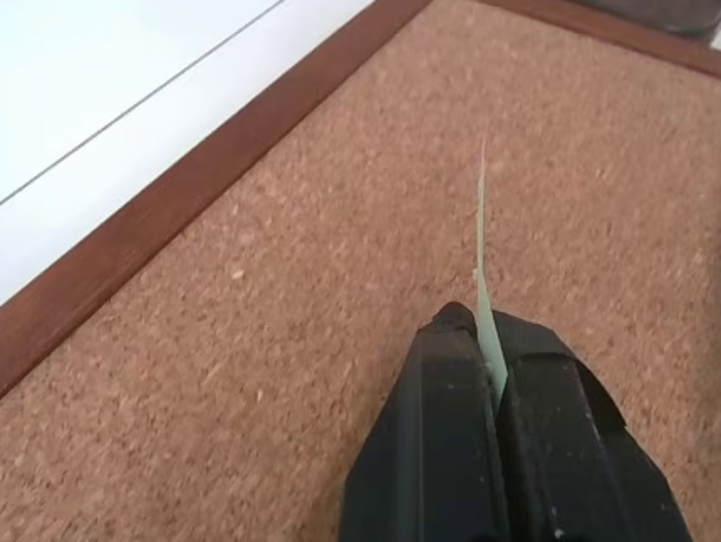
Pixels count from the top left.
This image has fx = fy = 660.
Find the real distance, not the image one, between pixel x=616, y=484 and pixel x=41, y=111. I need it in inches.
8.9
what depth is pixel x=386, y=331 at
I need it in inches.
6.3
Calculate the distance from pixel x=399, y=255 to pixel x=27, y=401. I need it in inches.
3.7
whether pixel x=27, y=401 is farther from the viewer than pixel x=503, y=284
no
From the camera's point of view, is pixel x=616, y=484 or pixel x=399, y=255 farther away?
pixel x=399, y=255
